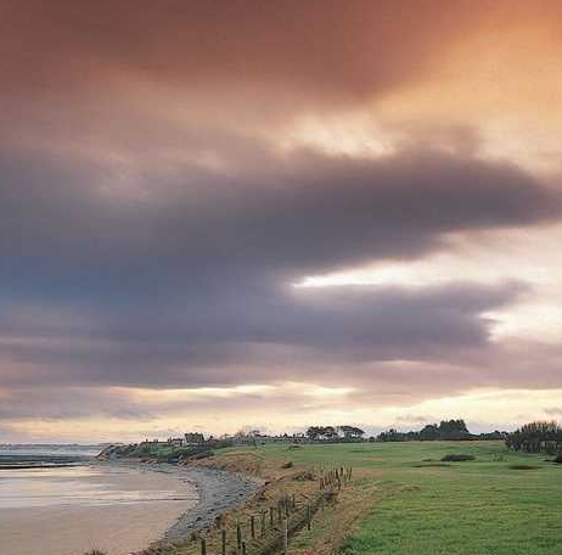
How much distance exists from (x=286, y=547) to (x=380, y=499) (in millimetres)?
14468

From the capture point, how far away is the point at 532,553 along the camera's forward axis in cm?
2322

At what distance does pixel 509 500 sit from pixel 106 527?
114 ft

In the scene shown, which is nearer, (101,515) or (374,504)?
(374,504)

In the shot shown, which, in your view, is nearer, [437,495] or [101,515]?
[437,495]

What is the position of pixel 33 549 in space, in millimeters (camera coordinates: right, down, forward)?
(-17495, 19339, 43346)

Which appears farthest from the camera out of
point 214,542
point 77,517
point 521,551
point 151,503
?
point 151,503

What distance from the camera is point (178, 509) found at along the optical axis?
6876 cm

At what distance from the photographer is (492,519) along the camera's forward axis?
106 ft

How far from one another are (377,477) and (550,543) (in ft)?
148

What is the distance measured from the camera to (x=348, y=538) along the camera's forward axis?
1136 inches

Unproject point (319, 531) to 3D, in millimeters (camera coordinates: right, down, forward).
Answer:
(2415, 15989, 37824)

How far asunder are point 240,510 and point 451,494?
2252cm

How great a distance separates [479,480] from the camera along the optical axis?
5857cm

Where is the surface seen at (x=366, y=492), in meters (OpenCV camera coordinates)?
(7.59, 19.07, 53.27)

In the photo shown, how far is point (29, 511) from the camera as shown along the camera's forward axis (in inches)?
2621

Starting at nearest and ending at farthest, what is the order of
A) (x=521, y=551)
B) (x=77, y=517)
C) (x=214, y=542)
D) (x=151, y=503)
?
(x=521, y=551)
(x=214, y=542)
(x=77, y=517)
(x=151, y=503)

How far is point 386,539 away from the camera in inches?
1094

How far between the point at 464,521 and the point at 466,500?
32.1ft

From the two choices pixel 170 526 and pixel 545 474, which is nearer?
pixel 170 526

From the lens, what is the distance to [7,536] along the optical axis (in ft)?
163

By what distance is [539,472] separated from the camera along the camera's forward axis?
67374 millimetres

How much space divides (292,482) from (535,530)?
4987 cm
